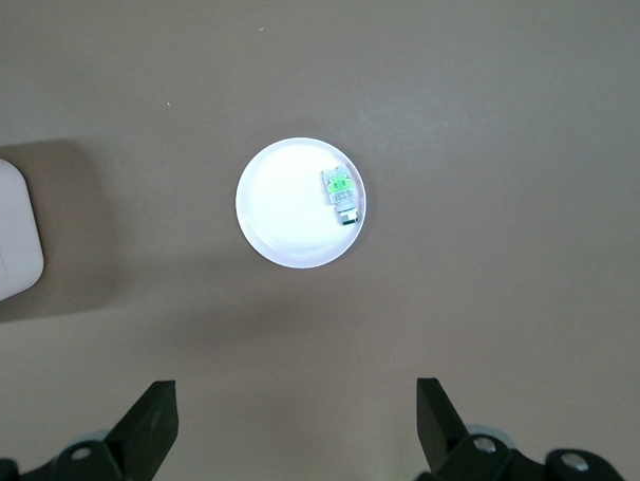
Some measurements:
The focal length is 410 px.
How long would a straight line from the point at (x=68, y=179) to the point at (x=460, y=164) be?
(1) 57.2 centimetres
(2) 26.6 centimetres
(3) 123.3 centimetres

1

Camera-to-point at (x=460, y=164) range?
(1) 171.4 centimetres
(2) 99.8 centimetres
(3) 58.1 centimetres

3

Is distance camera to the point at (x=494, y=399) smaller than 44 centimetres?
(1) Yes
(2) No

2

